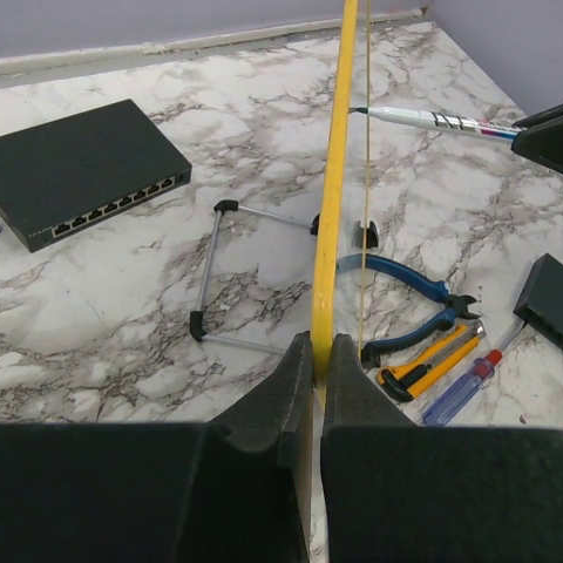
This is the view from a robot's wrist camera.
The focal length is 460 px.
Query: If the camera image were mistakenly flipped horizontally, would the marker at <425, 120> appear to the left or right of the gripper?
Result: Left.
Query: Suppose the planner mirrors the frame horizontally. Which side, left or right, holds the black rectangular box at <56, 176>?
Result: Right.
